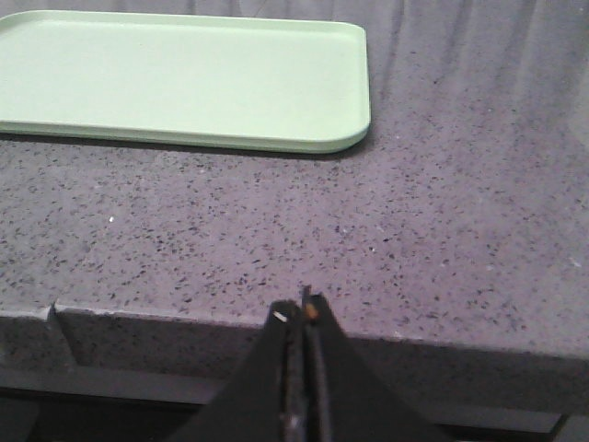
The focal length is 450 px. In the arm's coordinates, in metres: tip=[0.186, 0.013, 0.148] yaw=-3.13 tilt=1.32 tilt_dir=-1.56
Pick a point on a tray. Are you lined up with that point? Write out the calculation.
Tray: pixel (224, 82)
Where the gripper would land, going straight down: (305, 426)
Error right in the picture ≈ -0.058 m
Error up in the picture ≈ 0.275 m
Picture right, in the arm's axes = (cos(yaw), sin(yaw)) = (cos(-3.13), sin(-3.13)) = (-1.000, -0.012)
Picture up, in the arm's axes = (-sin(yaw), cos(yaw)) = (0.012, -1.000)
Move = error right * picture right + error up * picture up = -0.058 * (-1.000, -0.012) + 0.275 * (0.012, -1.000) = (0.061, -0.274) m
Target = tip + move = (0.186, 0.013) + (0.061, -0.274) = (0.247, -0.261) m
Distance to move = sqrt(0.061^2 + (-0.274)^2) = 0.281 m
Lined up (within 0.02 m)? 0.281 >= 0.02, so no
